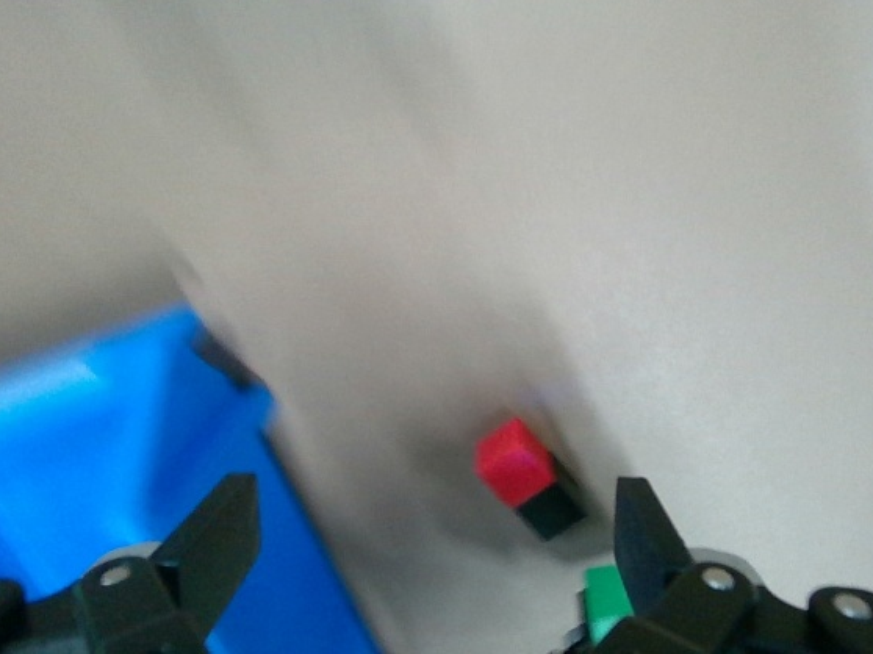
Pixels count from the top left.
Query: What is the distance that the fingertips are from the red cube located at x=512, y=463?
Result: My estimate: 8 in.
